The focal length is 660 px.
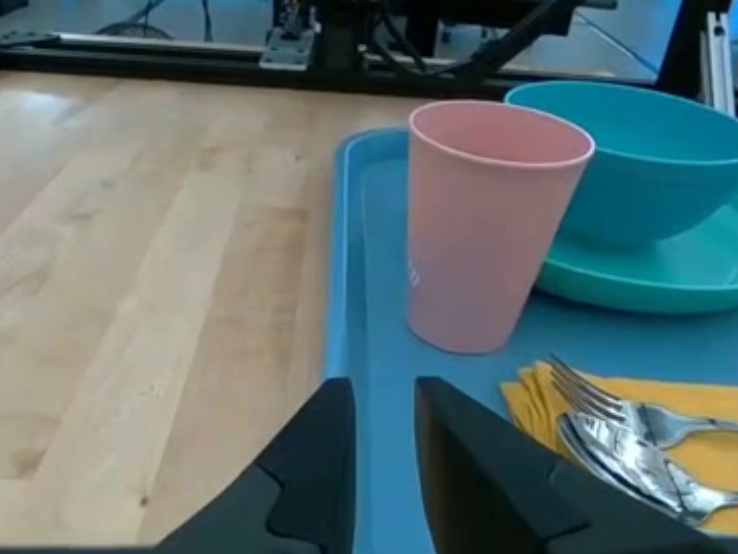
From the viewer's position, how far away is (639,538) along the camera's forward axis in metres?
0.059

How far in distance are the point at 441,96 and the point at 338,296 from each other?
0.442 meters

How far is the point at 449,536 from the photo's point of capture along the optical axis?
87 mm

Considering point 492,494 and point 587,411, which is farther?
point 587,411

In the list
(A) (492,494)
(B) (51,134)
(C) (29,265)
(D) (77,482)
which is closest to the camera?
(A) (492,494)

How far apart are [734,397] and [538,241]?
127mm

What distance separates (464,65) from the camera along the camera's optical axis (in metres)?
0.729

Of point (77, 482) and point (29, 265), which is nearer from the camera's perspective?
point (77, 482)

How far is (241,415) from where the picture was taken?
1.017ft

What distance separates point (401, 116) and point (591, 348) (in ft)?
1.232

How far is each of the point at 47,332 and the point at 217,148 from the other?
0.264 meters

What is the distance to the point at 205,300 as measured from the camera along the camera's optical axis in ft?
1.217

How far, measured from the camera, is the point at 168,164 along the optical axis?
1.700ft

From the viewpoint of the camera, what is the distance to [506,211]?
29.1 centimetres

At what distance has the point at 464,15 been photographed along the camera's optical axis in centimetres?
107.0

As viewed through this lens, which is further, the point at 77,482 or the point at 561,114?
the point at 561,114

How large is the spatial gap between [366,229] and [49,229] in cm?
21.3

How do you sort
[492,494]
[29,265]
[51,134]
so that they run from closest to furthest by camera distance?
[492,494] → [29,265] → [51,134]

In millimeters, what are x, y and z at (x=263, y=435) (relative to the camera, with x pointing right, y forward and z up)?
(-48, 294, -72)

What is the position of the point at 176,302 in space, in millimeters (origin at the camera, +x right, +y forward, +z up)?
(-110, 366, -14)

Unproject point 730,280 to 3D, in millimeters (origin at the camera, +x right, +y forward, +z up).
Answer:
(223, 421, -2)

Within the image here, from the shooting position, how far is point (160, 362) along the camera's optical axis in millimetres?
326

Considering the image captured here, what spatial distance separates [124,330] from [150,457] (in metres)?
0.085
